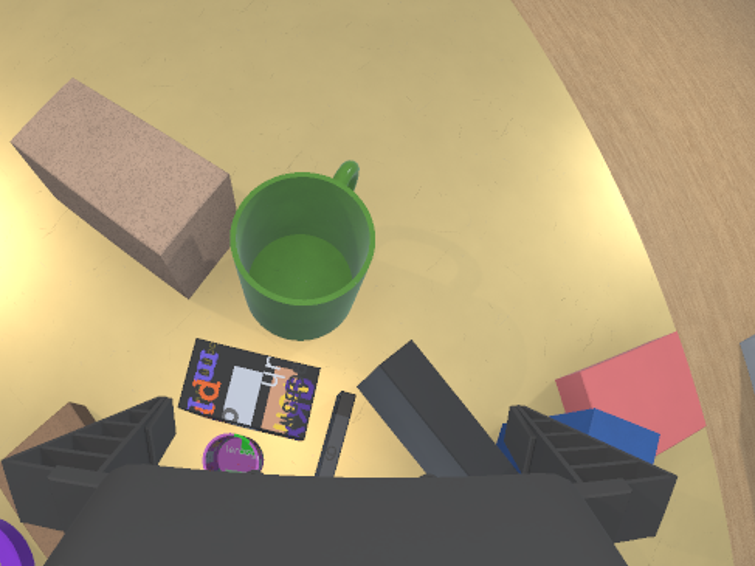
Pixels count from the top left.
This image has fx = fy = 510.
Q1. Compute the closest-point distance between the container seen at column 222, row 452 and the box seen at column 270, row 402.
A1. 0.5 cm.

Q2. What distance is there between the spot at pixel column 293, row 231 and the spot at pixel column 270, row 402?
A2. 14.1 cm.

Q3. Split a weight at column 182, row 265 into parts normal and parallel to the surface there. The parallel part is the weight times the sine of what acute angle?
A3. 90 degrees.

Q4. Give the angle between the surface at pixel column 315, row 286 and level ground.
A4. 0 degrees.

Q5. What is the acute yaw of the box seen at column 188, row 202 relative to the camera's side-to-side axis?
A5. 32 degrees.

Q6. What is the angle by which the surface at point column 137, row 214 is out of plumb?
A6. 90 degrees.

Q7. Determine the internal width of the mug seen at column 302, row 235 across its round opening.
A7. 7.1 cm.

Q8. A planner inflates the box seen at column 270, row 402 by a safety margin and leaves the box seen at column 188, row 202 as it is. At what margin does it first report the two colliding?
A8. 4.9 cm.

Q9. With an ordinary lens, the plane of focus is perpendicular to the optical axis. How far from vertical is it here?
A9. 69 degrees.

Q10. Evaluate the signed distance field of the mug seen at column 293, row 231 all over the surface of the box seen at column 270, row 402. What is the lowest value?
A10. 2.7 cm.

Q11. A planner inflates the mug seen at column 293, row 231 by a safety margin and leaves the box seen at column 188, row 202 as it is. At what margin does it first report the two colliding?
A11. 1.8 cm.

